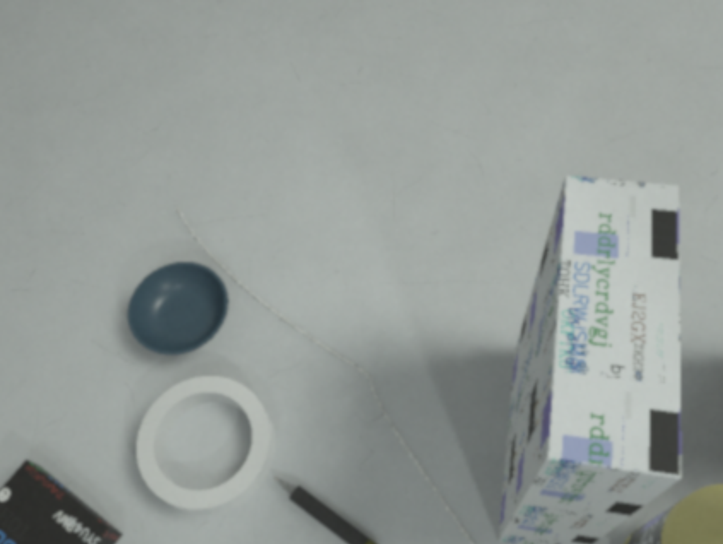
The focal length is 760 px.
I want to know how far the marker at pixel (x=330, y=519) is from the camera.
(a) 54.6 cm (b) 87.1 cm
a
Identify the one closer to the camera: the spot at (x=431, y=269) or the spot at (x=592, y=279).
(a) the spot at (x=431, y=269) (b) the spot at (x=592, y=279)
b
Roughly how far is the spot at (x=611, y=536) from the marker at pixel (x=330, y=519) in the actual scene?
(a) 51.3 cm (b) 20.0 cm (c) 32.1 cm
b
